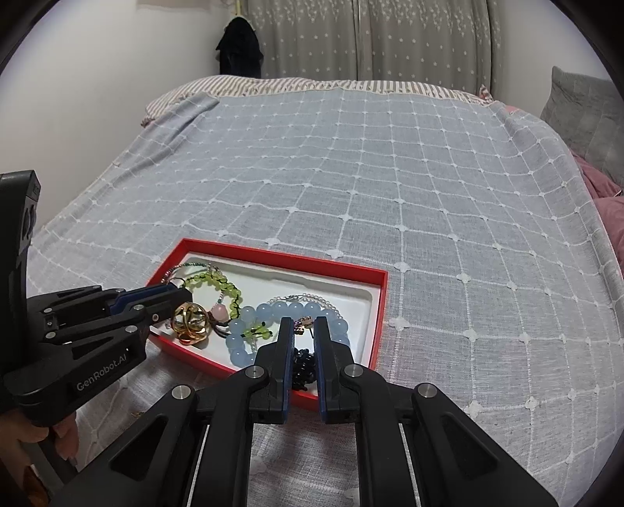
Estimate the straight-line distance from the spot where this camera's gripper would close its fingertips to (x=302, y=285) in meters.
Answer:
0.058

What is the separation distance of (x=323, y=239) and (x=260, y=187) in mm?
172

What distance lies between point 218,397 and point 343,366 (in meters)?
0.044

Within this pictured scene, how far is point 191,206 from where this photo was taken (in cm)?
36.4

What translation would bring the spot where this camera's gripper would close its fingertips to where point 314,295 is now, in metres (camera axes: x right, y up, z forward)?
(0.006, 0.012, 0.047)

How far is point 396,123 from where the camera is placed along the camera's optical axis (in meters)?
0.527

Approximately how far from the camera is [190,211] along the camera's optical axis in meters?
0.354

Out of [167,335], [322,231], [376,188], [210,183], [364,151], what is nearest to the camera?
[167,335]

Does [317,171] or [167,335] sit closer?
[167,335]

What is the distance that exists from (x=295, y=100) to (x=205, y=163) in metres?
0.390

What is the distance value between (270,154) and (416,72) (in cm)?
201.1

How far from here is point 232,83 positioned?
0.739 m

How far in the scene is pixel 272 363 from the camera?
86 millimetres

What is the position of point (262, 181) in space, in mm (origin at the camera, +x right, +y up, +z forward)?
(-75, 145, 403)

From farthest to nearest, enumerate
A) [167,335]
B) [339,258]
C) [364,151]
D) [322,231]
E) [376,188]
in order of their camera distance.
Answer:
[364,151] → [376,188] → [322,231] → [339,258] → [167,335]

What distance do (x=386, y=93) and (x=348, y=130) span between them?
0.254 metres

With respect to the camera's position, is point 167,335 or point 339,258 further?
point 339,258

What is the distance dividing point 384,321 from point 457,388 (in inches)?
3.65

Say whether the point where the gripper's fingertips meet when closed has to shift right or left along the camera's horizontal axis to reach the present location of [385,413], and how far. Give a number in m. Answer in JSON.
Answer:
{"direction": "right", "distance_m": 0.021}

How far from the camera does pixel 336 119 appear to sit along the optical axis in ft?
1.887

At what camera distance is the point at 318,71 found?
70.48 inches

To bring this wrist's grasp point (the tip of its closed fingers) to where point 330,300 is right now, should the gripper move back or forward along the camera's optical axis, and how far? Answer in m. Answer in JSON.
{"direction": "forward", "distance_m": 0.044}

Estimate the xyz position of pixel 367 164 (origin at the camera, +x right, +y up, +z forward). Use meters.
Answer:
(0.126, 0.197, 0.437)

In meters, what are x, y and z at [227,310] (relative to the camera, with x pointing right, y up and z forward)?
(-0.058, -0.036, 0.172)

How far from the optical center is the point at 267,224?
310 millimetres

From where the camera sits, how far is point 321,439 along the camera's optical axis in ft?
0.444
